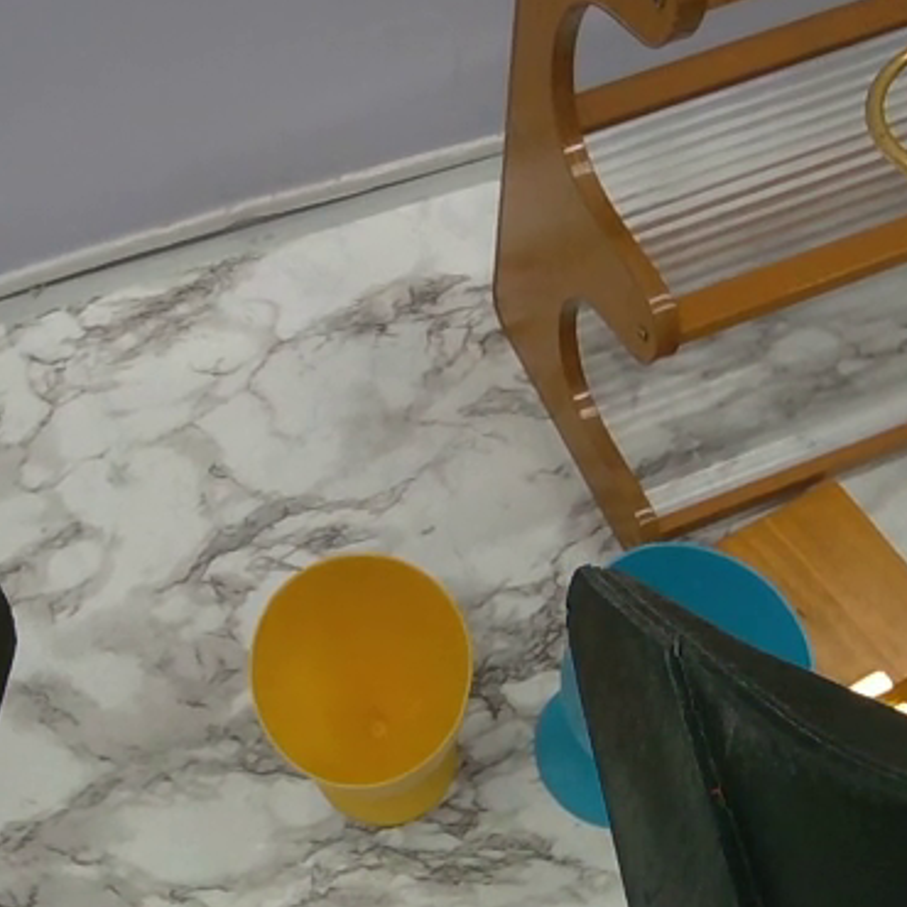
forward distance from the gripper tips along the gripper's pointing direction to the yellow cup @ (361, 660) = 112 mm.
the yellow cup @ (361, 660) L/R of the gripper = Right.
